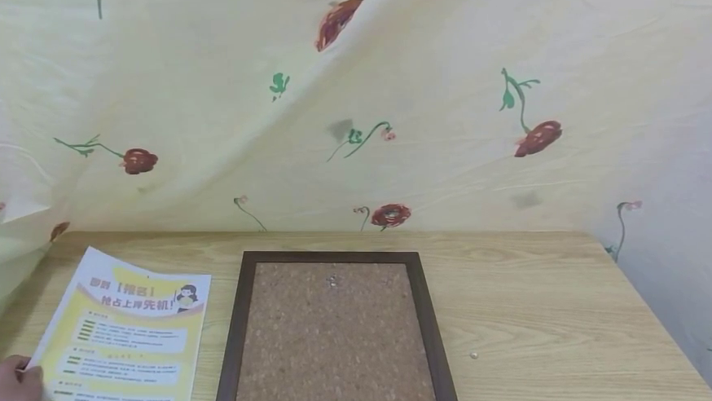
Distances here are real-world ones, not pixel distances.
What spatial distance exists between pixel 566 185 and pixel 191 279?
2.083ft

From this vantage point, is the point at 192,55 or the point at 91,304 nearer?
the point at 192,55

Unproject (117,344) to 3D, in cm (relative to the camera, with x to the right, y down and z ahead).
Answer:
(-33.8, 22.7, 49.2)

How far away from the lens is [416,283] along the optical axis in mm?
629

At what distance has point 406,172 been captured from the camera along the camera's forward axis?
24.81 inches

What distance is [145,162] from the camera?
0.56 metres

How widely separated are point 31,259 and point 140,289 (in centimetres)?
20.3

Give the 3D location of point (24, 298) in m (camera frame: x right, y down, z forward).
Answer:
(-0.551, 0.179, 0.555)

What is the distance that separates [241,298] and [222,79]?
0.35m

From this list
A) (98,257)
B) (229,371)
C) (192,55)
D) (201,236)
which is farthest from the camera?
(201,236)

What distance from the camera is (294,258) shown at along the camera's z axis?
65.6cm

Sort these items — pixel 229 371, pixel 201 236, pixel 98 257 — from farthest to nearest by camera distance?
pixel 201 236
pixel 98 257
pixel 229 371

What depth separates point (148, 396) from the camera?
1.493ft

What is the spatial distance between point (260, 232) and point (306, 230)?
0.09m

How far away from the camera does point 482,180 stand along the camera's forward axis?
25.98 inches

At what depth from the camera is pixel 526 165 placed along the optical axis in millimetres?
641

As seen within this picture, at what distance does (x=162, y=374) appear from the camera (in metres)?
0.48

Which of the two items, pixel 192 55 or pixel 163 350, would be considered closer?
pixel 192 55

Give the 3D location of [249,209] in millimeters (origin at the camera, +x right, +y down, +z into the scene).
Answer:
(-191, 17, 672)

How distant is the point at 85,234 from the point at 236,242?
1.007 ft

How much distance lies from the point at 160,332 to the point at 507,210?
616 millimetres

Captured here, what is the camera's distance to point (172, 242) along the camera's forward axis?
2.265 ft

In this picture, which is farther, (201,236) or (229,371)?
(201,236)
